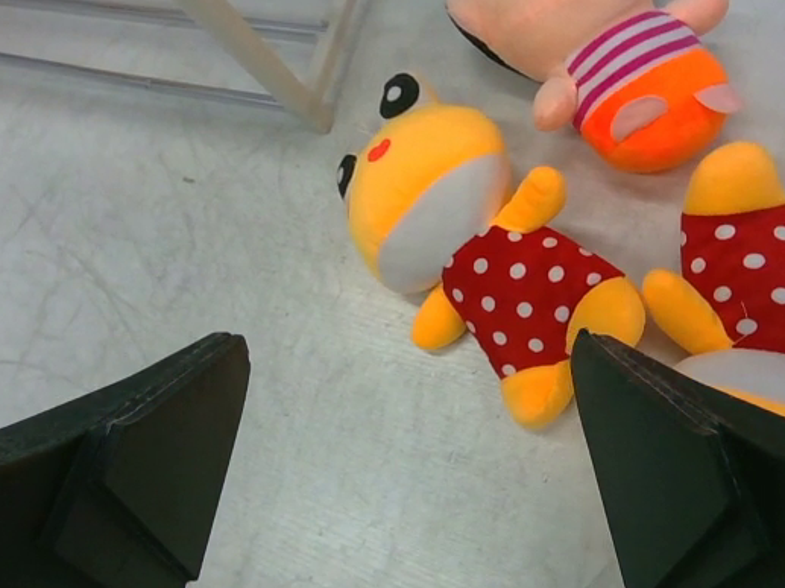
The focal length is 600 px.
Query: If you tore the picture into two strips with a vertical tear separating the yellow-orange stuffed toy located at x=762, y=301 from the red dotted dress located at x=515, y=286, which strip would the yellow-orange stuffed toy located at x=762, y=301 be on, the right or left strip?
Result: right
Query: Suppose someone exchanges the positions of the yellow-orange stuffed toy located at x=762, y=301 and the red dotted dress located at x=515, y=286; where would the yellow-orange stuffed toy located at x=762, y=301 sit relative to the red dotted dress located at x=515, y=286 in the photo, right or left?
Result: left
